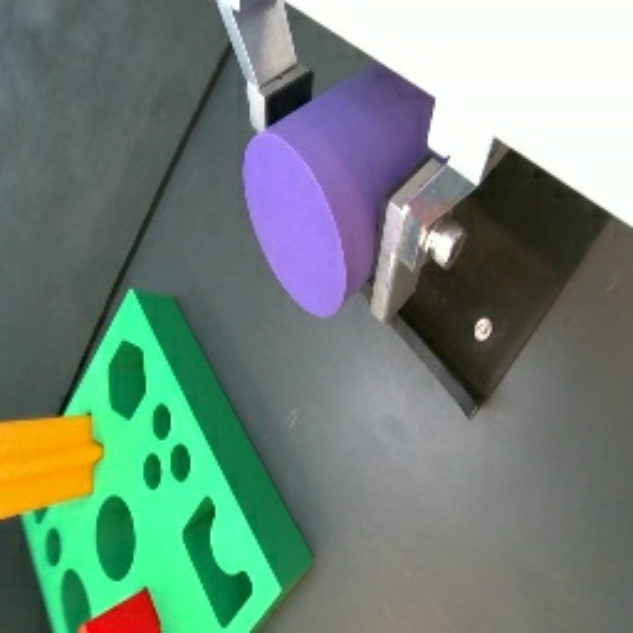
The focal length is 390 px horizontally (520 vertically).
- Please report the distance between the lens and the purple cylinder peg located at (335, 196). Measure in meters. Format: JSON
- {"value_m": 0.116}
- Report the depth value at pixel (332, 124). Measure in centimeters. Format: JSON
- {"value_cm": 12.5}
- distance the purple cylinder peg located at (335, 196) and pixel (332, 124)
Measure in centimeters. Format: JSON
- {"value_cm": 2.2}
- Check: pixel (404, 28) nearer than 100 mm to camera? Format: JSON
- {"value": true}
